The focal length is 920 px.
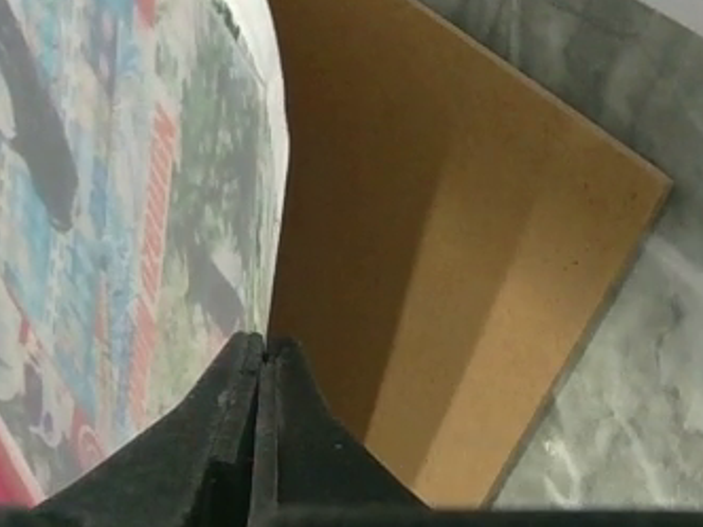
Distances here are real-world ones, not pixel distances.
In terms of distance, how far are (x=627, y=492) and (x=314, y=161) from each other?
9.3 cm

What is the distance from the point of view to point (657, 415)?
6.12 inches

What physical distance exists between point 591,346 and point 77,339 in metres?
0.204

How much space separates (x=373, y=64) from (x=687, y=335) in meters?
0.078

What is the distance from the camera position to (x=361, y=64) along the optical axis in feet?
0.606

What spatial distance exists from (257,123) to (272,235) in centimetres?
2.6

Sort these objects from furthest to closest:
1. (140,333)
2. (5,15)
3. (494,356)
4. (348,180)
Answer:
(5,15), (140,333), (348,180), (494,356)

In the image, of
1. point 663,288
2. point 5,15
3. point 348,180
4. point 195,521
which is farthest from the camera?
point 5,15

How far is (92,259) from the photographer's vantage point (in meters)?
0.287

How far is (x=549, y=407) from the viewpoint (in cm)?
17.2

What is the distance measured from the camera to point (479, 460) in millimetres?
182

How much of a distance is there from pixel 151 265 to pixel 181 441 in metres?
0.165

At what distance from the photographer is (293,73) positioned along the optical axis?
0.659 ft

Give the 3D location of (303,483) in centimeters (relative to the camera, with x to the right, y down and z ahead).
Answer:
(-0.5, 2.1, 8.7)

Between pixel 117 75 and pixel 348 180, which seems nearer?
pixel 348 180

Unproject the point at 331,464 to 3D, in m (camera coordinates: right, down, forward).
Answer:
(-0.002, 0.020, 0.093)

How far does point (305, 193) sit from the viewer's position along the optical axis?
20.6 centimetres

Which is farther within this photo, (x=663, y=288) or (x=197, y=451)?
(x=663, y=288)

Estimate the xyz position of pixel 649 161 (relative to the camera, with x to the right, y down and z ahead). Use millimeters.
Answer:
(46, -16, 145)

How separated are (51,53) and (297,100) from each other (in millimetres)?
114

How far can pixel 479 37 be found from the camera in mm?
166

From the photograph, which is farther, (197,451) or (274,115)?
(274,115)

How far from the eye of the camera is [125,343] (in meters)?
0.284
